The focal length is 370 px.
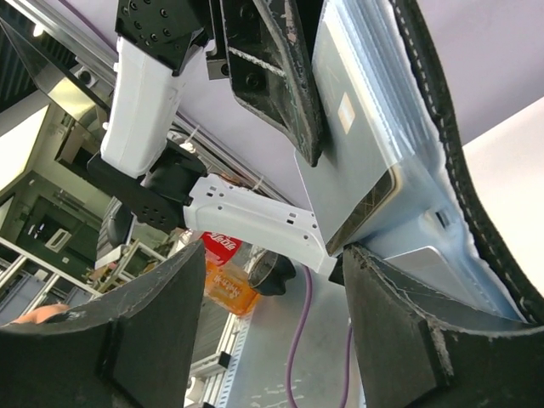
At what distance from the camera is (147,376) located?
0.083m

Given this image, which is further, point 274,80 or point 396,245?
point 274,80

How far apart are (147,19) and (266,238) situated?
26.8cm

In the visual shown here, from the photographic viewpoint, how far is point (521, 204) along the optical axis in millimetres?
451

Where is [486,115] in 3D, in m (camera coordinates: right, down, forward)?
(0.365, -0.151, 0.615)

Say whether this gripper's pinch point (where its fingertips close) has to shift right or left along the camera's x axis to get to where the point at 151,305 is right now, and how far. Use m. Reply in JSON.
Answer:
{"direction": "left", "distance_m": 0.029}

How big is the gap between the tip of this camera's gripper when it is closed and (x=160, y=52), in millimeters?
209

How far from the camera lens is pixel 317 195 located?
152 millimetres

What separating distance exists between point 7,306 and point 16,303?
0.065m

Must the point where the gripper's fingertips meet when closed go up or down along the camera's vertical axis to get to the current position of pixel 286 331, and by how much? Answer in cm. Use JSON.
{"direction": "down", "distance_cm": 22.5}

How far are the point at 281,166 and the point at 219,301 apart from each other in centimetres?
33.7

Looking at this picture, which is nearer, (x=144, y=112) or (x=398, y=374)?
(x=398, y=374)

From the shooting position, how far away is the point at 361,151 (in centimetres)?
9.8

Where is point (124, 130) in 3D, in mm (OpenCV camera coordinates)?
(-150, -75, 376)

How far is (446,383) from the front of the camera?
59 millimetres

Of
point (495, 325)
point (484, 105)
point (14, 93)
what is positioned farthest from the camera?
point (14, 93)

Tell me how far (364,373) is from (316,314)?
56.1 cm

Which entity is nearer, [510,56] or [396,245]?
[396,245]

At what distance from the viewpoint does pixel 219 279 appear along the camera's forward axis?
827 mm

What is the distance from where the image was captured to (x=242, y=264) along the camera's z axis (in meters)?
0.851

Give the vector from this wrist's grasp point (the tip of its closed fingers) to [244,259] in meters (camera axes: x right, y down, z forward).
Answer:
(-0.064, 0.111, 0.701)

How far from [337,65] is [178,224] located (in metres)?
0.386

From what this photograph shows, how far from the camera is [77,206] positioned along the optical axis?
4.587 metres

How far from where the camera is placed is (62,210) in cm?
449.9

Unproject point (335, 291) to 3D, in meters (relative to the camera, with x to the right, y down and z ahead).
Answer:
(0.113, 0.155, 0.651)

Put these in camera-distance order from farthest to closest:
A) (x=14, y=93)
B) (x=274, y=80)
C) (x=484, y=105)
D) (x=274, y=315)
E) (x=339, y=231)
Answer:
(x=14, y=93), (x=274, y=315), (x=484, y=105), (x=274, y=80), (x=339, y=231)

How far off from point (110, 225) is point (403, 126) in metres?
0.618
